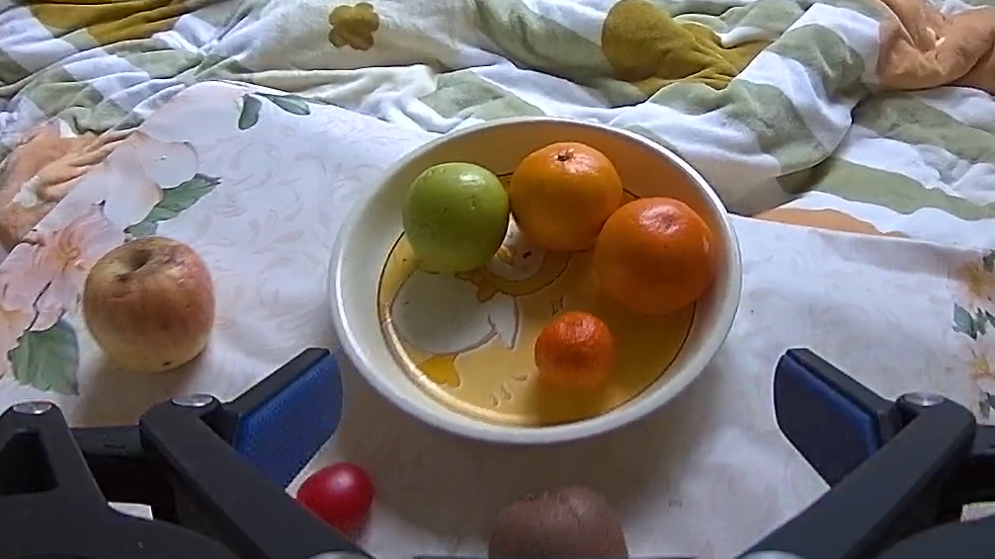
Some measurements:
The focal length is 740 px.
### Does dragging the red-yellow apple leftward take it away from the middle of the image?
Yes.

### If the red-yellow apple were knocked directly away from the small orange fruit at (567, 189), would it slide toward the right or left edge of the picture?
Left.

